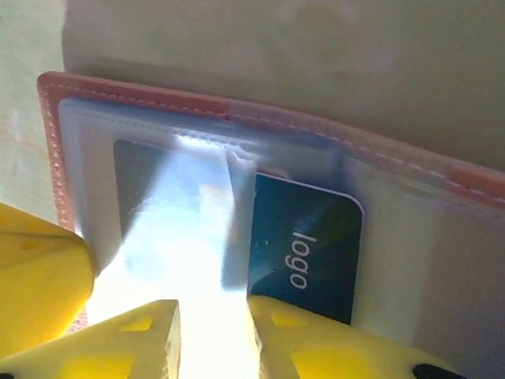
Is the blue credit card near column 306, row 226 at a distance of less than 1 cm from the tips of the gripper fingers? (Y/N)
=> N
